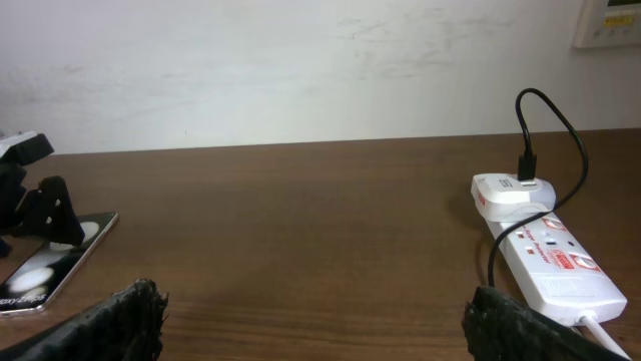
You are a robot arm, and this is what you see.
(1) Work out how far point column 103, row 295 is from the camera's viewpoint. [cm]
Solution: 33.0 centimeters
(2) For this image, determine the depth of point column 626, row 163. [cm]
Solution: 46.1 centimeters
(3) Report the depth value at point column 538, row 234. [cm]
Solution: 31.0 centimeters
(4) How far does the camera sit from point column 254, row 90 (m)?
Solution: 0.590 meters
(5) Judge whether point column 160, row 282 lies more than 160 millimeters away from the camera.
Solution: yes
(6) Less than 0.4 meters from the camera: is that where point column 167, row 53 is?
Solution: no
